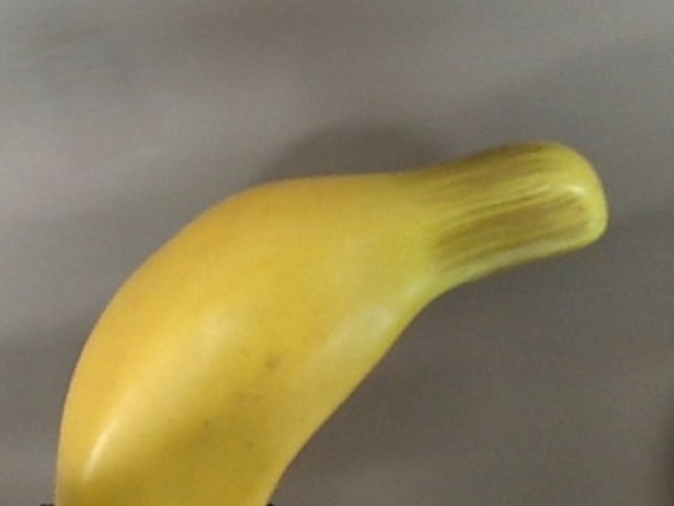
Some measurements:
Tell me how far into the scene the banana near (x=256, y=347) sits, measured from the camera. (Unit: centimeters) Looks like 11.3cm.
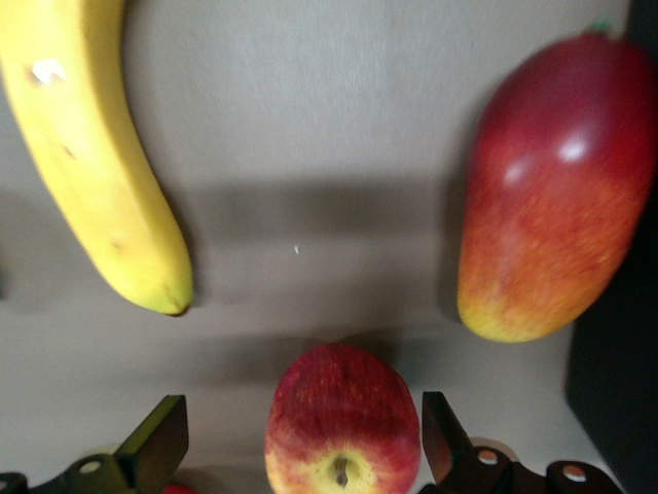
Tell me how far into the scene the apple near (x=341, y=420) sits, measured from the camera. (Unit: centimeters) Looks like 15.5cm.
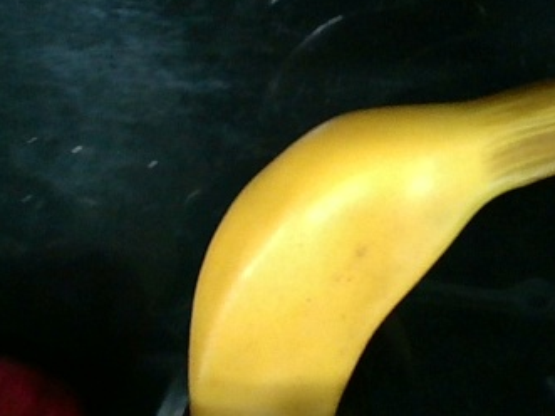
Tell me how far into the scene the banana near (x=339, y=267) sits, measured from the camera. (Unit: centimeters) Looks like 11.7cm.
